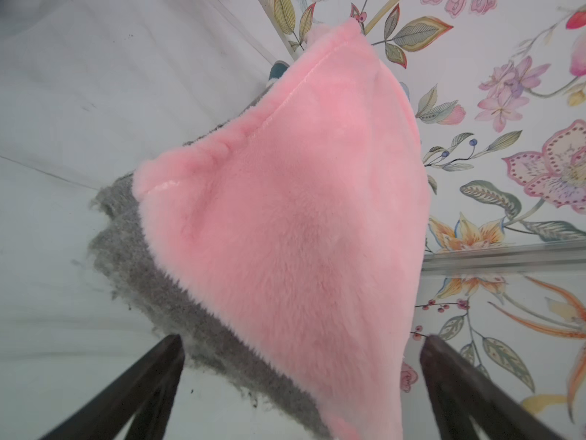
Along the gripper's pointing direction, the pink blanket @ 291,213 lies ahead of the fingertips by 6.7 cm.
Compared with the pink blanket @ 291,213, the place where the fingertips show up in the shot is lower.
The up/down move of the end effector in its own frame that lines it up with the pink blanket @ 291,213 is 2.2 cm up.
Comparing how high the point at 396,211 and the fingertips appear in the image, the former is higher.
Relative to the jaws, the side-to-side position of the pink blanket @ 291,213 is 0.7 cm to the left.
